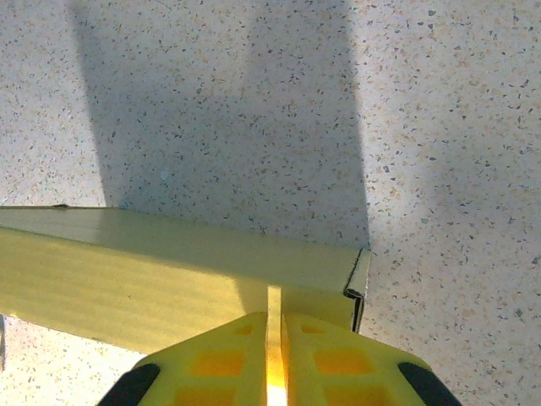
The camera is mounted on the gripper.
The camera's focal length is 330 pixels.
> how far is it the point at (172, 98) to the point at (269, 40)
[A] 4.6 centimetres [B] 8.9 centimetres
[B] 8.9 centimetres
> What's the camera's distance to the point at (236, 302)?
[A] 5.1 centimetres [B] 18.9 centimetres [C] 9.8 centimetres
[C] 9.8 centimetres
> Let me know the depth of the point at (301, 233).
[A] 38.0 centimetres [B] 22.8 centimetres [C] 8.2 centimetres [D] 13.7 centimetres
[B] 22.8 centimetres
> Find the real distance, not the image one, between the point at (201, 24) and the point at (301, 233).
[A] 10.5 centimetres [B] 3.4 centimetres [C] 6.0 centimetres [D] 18.5 centimetres
[D] 18.5 centimetres
> Which is nearer to the camera, would you say: the point at (201, 24) or the point at (336, 282)?
[A] the point at (201, 24) [B] the point at (336, 282)
[B] the point at (336, 282)
> Which is more close to camera, the point at (23, 225) or the point at (269, 40)?
[A] the point at (269, 40) [B] the point at (23, 225)
[B] the point at (23, 225)
